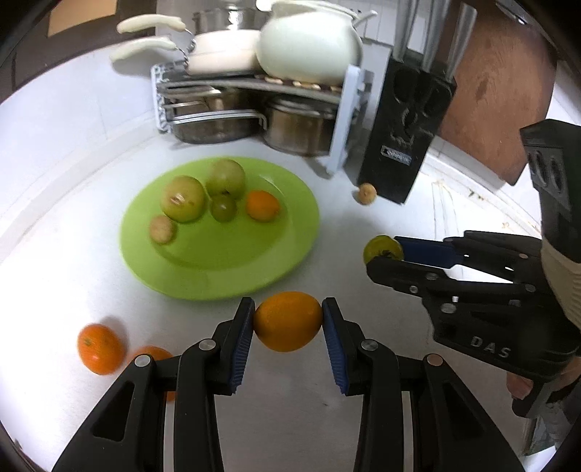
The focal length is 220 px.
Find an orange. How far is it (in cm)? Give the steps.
Location: (261, 205)
Edge pixels: (246, 198), (278, 215)
Size in the image = sqrt((278 - 246)^2 + (215 - 198)^2) = 36 px
Physical size ≈ 3.7 cm
Depth = focal length * physical size / size in the image = 220 * 3.7 / 36 = 22.6 cm
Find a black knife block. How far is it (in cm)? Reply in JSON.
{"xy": [407, 120], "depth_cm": 22.1}
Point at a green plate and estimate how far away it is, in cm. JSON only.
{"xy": [232, 269], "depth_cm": 18.8}
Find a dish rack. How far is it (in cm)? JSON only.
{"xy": [236, 114], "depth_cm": 31.2}
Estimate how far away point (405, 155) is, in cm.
25.5
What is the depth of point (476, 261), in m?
0.119
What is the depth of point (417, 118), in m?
0.208
